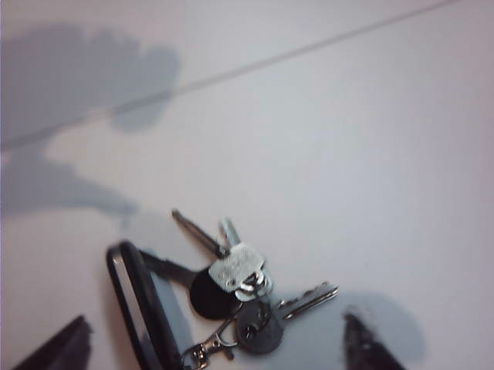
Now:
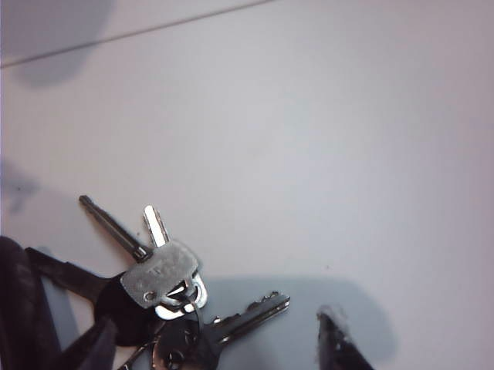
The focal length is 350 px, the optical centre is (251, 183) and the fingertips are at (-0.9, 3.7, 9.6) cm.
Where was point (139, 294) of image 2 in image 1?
[222, 282]
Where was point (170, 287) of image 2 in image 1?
[244, 277]
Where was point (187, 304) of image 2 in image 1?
[258, 290]
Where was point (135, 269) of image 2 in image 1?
[218, 264]
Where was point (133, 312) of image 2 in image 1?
[219, 295]
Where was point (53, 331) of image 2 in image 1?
[162, 311]
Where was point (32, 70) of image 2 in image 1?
[123, 120]
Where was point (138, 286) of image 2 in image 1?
[221, 276]
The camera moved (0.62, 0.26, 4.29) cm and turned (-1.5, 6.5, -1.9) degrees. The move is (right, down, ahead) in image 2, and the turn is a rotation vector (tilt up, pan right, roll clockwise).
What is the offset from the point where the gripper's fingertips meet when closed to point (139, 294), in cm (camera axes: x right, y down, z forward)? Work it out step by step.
Match in image 1: (222, 282)
Lens distortion: small
With the camera's turn undone = (222, 282) rotated by (1.5, -6.5, 1.9) degrees = (179, 272)
Parallax in x = 179 − 139 = 40 px
Pixels from centre = 179 − 251 = -72 px
Depth = (focal length × move right − pixels from centre × move ahead) / parallax = (350 × 0.62 − (-72) × 4.29) / 40 = (217 − (-308.88)) / 40 = 525.88 / 40 = 13.1 cm
Right of the camera = (x − centre x) × depth / focal length = (139 − 251) × 13.1 / 350 = -4.2 cm
Down from the camera = (y − centre y) × depth / focal length = (294 − 183) × 13.1 / 350 = 4.2 cm
Offset = (right, down, depth) − fingertips = (-4.2, 4.2, 13.1) − (-0.9, 3.7, 9.6) = (-3.3, 0.5, 3.5) cm
If I closed now, would that point be between the fingertips? no
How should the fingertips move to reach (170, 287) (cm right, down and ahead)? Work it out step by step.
Match in image 1: (244, 277)
Lens distortion: small
With the camera's turn undone = (244, 277) rotated by (1.5, -6.5, 1.9) degrees = (201, 267)
Parallax in x = 201 − 170 = 31 px
Pixels from centre = 201 − 251 = -50 px
Depth = (focal length × move right − pixels from centre × move ahead) / parallax = (350 × 0.62 − (-50) × 4.29) / 31 = (217 − (-214.5)) / 31 = 431.5 / 31 = 13.9 cm
Right of the camera = (x − centre x) × depth / focal length = (170 − 251) × 13.9 / 350 = -3.2 cm
Down from the camera = (y − centre y) × depth / focal length = (287 − 183) × 13.9 / 350 = 4.1 cm
Offset = (right, down, depth) − fingertips = (-3.2, 4.1, 13.9) − (-0.9, 3.7, 9.6) = (-2.3, 0.4, 4.3) cm
If I closed now, would that point be between the fingertips? no
